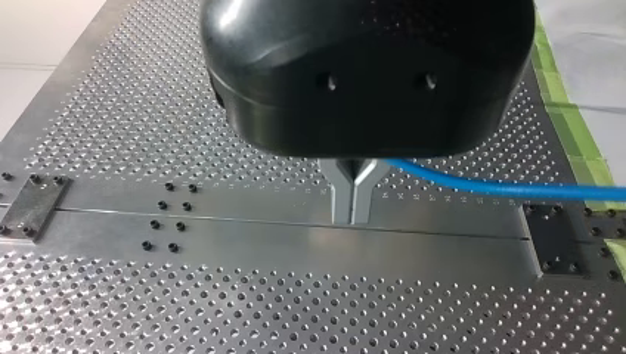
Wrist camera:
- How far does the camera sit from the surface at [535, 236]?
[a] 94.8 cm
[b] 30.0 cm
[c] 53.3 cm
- [c] 53.3 cm
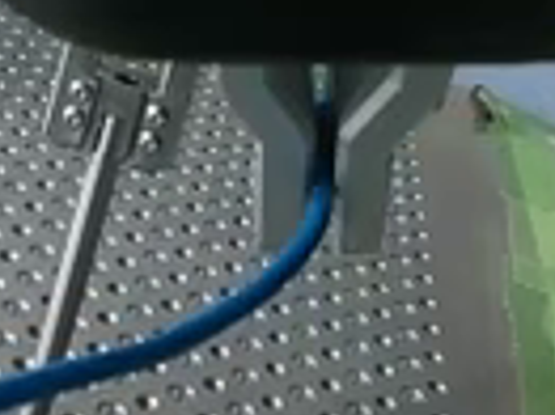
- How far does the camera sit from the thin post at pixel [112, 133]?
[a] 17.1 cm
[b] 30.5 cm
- [b] 30.5 cm
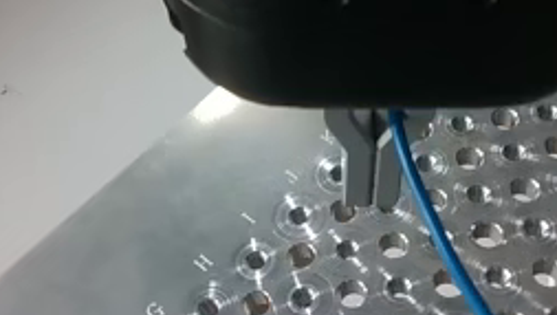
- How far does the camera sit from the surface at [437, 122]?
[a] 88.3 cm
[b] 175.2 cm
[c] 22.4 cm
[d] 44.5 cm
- [c] 22.4 cm
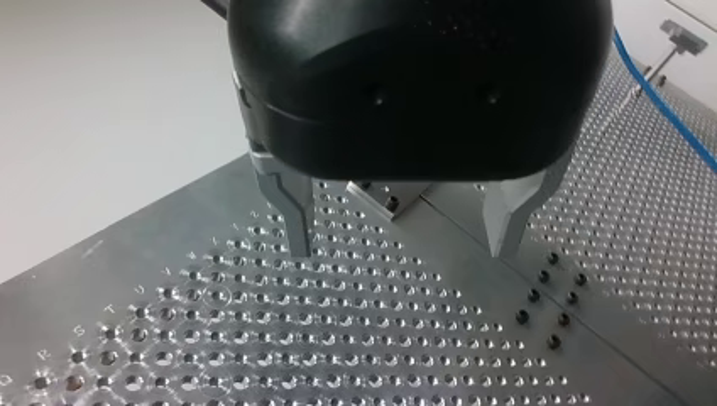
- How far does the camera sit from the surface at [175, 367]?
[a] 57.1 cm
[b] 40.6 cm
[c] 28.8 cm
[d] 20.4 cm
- [c] 28.8 cm
